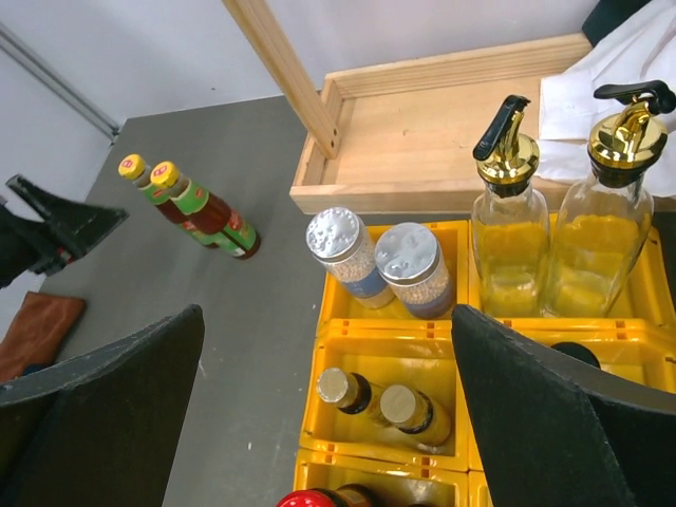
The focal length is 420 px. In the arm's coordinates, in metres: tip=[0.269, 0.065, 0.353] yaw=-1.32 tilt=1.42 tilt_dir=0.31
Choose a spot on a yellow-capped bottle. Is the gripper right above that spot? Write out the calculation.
Yellow-capped bottle: pixel (510, 219)
Where the gripper would land: (425, 412)
Error right in the image ≈ 0.083 m
Error up in the image ≈ 0.105 m
Image right, in the arm's axes = (cos(yaw), sin(yaw)) = (cos(-1.32), sin(-1.32)) = (0.248, -0.969)
Image up, in the arm's axes = (-sin(yaw), cos(yaw)) = (0.969, 0.248)
Move = error right × image right + error up × image up = 0.083 × (0.248, -0.969) + 0.105 × (0.969, 0.248) = (0.122, -0.054) m
New position = tip + move = (0.269, 0.065) + (0.122, -0.054) = (0.391, 0.011) m
Length of the move = √(0.122² + (-0.054)²) = 0.133 m
Lined up (within 0.02 m)? 0.133 ≥ 0.02, so no
